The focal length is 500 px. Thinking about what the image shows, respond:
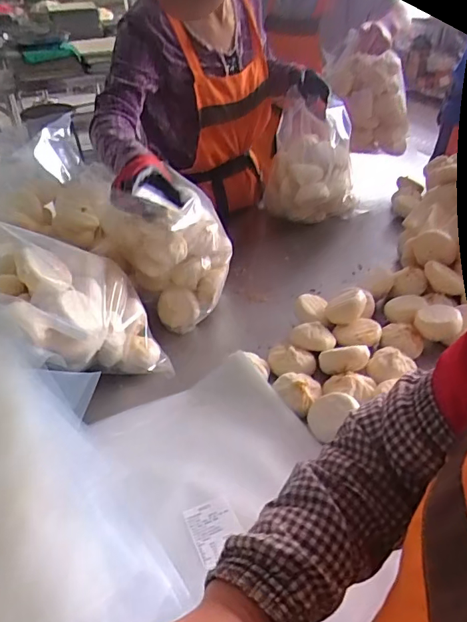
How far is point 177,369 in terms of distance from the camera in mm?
887

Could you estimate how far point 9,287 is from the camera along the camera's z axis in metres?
0.777

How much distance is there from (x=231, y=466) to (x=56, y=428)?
28.5 centimetres

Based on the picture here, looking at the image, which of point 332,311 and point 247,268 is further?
point 247,268

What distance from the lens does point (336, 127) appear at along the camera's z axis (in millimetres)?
1092

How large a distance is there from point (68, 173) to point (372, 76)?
1.020 m

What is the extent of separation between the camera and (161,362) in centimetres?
86.6

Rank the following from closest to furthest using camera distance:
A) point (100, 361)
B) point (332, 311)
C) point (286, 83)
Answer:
point (100, 361) → point (332, 311) → point (286, 83)

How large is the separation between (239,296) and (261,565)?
2.531 ft

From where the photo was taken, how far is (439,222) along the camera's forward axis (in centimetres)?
104.8

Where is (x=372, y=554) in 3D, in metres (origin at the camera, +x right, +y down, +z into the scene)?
(0.103, 0.179, 0.366)

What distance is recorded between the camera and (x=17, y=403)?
56.7 cm

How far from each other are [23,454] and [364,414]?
344 millimetres

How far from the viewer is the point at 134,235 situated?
84.4 cm

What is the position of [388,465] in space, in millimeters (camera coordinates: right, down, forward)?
(119, 119, 382)

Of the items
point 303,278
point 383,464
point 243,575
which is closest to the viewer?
point 243,575

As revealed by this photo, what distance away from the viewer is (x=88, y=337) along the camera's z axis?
734 mm

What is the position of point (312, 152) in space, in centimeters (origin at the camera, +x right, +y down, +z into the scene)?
(18.5, -36.9, 115.7)

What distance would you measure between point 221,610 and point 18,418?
13.35 inches

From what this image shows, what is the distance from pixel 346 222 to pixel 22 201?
2.696 ft

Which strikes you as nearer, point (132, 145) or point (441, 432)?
point (441, 432)

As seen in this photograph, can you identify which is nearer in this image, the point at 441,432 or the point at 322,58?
the point at 441,432

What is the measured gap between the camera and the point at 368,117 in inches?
57.16
